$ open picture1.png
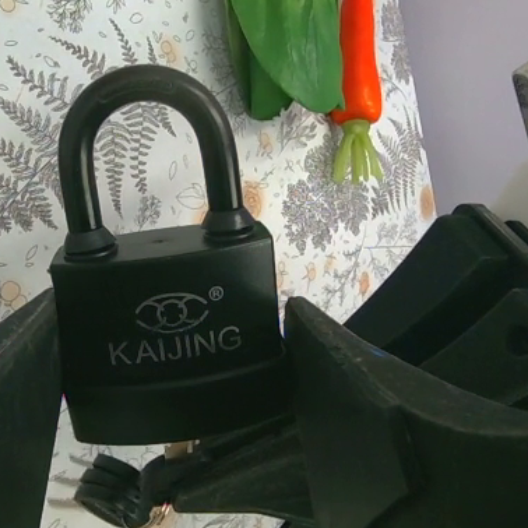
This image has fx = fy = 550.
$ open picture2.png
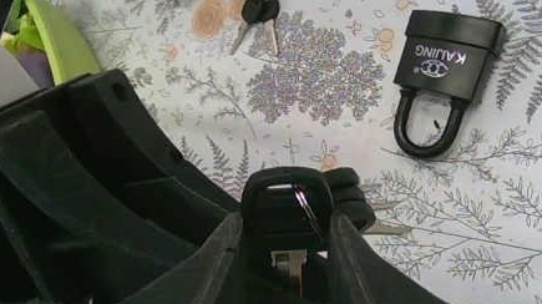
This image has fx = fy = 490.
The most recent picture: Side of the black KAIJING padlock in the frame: right.
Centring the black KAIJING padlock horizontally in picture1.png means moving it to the right.
